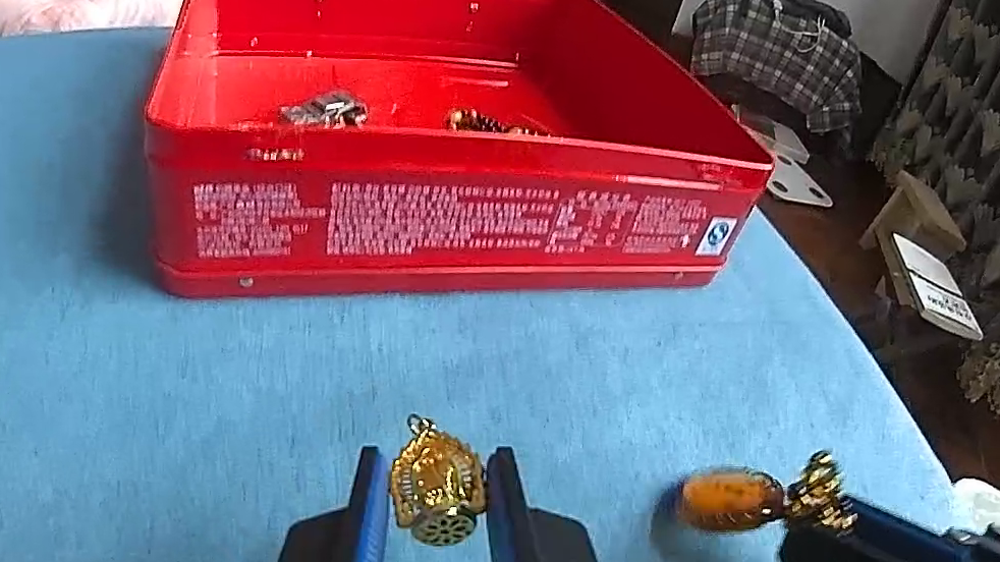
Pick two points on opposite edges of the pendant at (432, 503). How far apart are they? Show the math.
True span ~ 2.3 cm
Edge pixels: (418, 541), (457, 438)
Span in the image = sqrt((457 - 418)**2 + (541 - 438)**2) = 110 px
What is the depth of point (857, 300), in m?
1.292
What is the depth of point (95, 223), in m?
0.226
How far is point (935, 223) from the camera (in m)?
1.171
